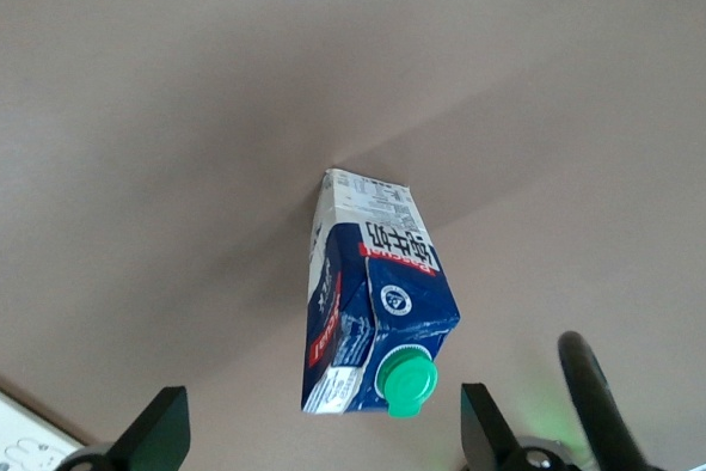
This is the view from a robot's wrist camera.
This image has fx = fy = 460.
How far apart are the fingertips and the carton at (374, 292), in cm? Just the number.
9
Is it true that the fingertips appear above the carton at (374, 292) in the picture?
no
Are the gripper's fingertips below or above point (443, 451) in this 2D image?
above
